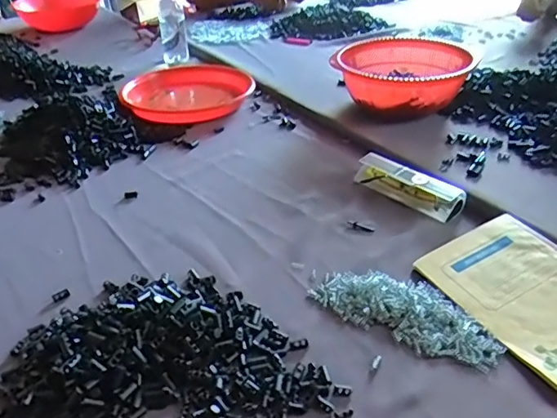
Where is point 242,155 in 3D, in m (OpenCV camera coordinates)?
(-0.060, -0.088, 0.859)

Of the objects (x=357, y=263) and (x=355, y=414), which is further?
(x=357, y=263)

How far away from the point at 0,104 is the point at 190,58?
1.491 ft

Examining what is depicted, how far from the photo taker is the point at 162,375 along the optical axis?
47.3 cm

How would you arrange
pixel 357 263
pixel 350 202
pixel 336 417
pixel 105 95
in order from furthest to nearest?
pixel 105 95 > pixel 350 202 > pixel 357 263 > pixel 336 417

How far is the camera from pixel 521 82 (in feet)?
3.06

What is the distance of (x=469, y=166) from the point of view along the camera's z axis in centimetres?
76.0

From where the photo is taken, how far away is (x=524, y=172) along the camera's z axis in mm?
764

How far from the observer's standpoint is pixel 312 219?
69.6cm

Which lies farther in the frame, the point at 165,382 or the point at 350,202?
the point at 350,202

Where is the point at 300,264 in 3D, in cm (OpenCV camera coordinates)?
(2.5, 6.6, 61.5)

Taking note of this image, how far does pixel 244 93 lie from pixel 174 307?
64.9cm

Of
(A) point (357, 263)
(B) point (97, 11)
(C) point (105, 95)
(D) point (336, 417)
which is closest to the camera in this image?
(D) point (336, 417)

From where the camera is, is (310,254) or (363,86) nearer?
(310,254)

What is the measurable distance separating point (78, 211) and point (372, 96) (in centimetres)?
51.1

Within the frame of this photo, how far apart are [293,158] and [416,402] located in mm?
471

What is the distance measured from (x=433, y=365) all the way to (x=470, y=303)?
96 millimetres

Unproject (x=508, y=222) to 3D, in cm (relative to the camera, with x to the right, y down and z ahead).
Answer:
(27.9, 1.6, 63.3)

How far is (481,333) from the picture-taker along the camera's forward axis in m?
0.51

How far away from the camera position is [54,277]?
24.54 inches

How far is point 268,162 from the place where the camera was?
844 mm

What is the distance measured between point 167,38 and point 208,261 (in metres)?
0.79

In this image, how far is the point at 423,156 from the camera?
0.83m
